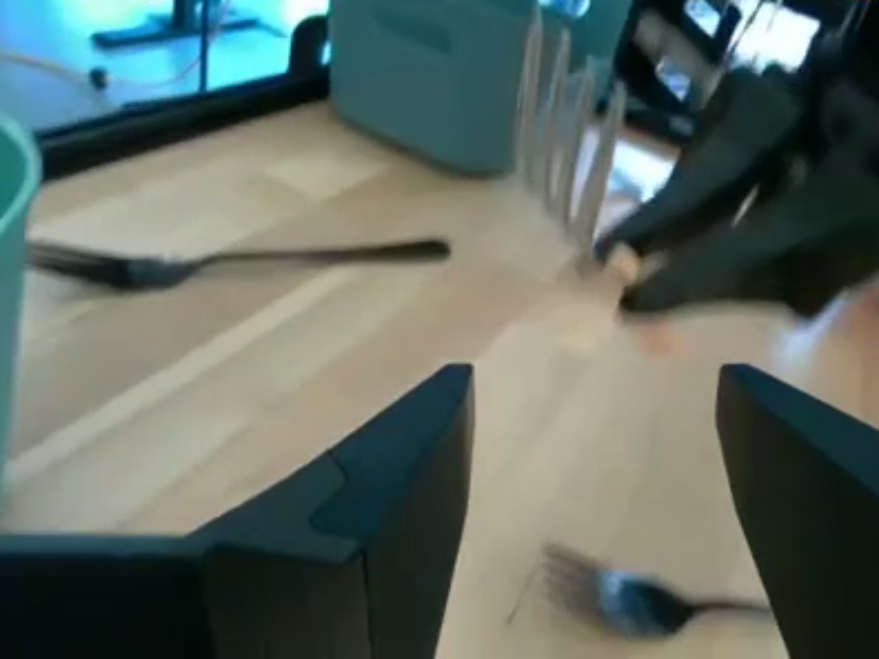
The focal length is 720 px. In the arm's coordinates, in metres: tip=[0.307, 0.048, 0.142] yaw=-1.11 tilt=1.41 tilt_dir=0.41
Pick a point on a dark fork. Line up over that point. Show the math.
Dark fork: pixel (622, 602)
Where the gripper would land: below the image
Gap right in the image ≈ 0.067 m
Gap up in the image ≈ 0.075 m
Image right, in the arm's axes = (cos(yaw), sin(yaw)) = (cos(-1.11), sin(-1.11)) = (0.445, -0.896)
Image up, in the arm's axes = (-sin(yaw), cos(yaw)) = (0.896, 0.445)
Move = gap right * image right + gap up * image up = 0.067 * (0.445, -0.896) + 0.075 * (0.896, 0.445) = (0.097, -0.027) m
New position = tip + move = (0.307, 0.048) + (0.097, -0.027) = (0.404, 0.021) m
Distance to move = sqrt(0.097^2 + (-0.027)^2) = 0.101 m
Already lined up (within 0.02 m)? 0.101 >= 0.02, so no
